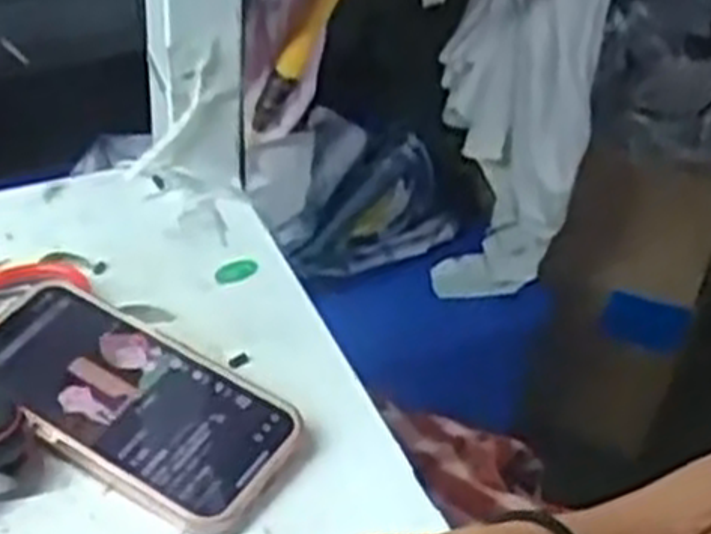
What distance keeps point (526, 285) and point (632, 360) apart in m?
0.213

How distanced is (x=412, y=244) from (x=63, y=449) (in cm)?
71.9

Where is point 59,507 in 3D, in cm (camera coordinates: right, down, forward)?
(-12.3, 10.0, 45.0)

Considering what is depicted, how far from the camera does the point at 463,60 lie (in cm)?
103.4

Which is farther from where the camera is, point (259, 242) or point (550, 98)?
point (550, 98)

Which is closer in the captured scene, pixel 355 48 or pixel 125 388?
pixel 125 388

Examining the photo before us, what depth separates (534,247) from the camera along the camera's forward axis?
3.635 feet

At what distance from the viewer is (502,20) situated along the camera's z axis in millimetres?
1001

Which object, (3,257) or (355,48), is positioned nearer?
(3,257)

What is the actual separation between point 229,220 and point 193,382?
0.490ft

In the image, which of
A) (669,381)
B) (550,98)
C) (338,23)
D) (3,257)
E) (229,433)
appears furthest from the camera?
(669,381)

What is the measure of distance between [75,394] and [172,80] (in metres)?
0.187

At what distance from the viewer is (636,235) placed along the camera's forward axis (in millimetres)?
1224

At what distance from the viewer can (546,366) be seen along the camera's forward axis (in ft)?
4.099

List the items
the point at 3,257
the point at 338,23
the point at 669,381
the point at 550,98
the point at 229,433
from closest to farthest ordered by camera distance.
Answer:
1. the point at 229,433
2. the point at 3,257
3. the point at 338,23
4. the point at 550,98
5. the point at 669,381

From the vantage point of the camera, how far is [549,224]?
106.8 cm

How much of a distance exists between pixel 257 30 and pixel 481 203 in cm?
41.3

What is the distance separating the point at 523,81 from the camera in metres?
1.020

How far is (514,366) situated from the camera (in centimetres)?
117.0

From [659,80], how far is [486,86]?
0.938ft

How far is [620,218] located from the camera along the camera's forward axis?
4.024ft

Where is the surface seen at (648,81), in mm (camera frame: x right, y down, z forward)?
(287, -182, 1253)

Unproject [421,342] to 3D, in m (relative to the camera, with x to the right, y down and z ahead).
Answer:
(0.059, 0.073, 1.100)
